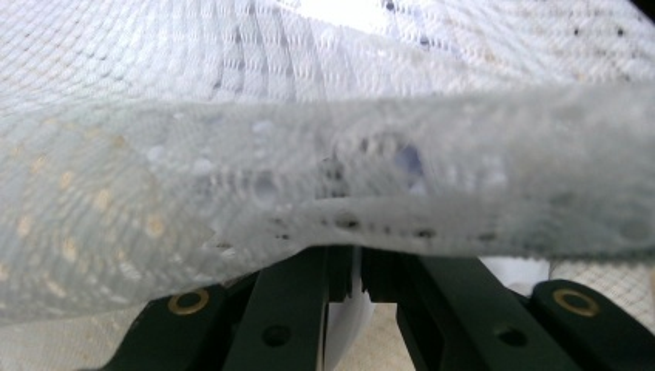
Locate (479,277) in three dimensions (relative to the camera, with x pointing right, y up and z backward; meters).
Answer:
(0.028, -0.017, -0.061)

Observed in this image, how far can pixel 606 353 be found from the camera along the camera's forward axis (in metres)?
0.048

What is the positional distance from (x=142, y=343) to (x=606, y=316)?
2.84 inches

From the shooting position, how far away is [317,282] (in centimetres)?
6.3

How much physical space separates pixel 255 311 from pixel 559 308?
1.96 inches

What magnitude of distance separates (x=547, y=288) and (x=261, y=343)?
50mm

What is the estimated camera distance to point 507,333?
4.9 cm

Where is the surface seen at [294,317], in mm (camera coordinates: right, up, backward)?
(-5, -22, -55)

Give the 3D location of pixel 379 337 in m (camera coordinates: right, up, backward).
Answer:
(0.022, -0.063, -0.138)

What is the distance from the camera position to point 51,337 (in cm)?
10.0

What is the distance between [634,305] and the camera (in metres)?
0.178

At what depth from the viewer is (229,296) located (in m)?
0.060

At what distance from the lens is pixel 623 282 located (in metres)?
0.182

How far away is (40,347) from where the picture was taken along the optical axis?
110 millimetres

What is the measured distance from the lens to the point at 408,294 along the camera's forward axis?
70mm

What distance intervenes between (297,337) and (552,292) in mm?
45

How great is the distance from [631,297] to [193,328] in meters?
0.229
